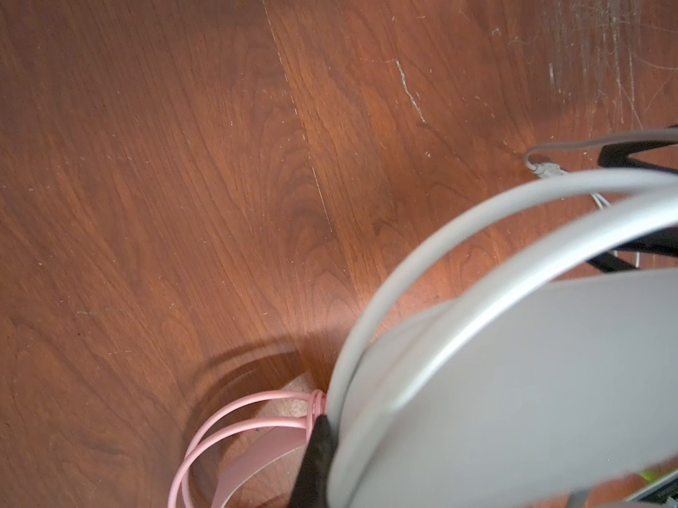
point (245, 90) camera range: 227 millimetres
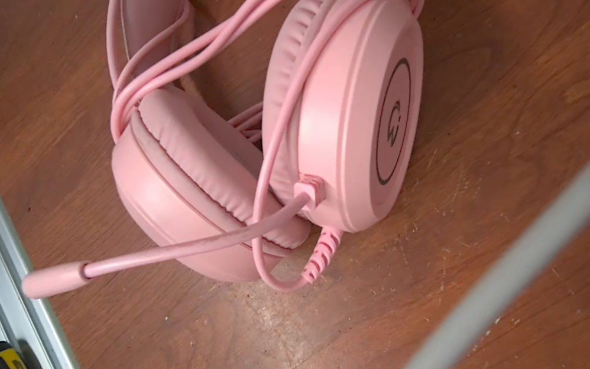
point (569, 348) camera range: 197 millimetres
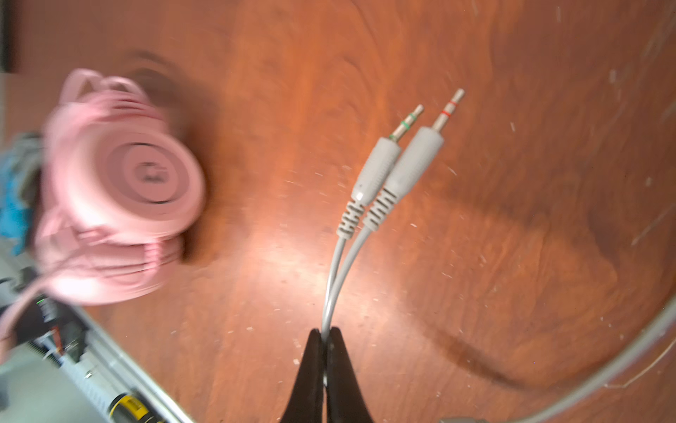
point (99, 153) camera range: 174 millimetres
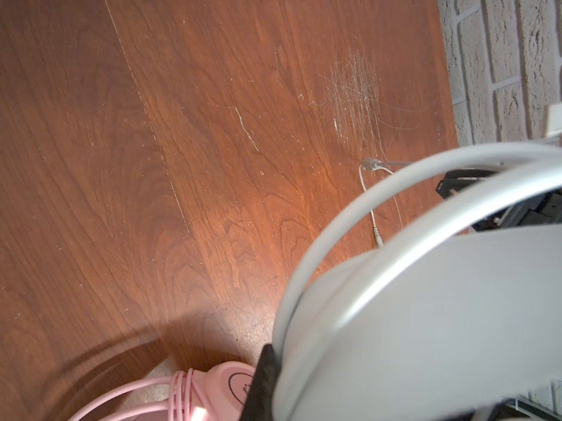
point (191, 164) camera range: 259 millimetres
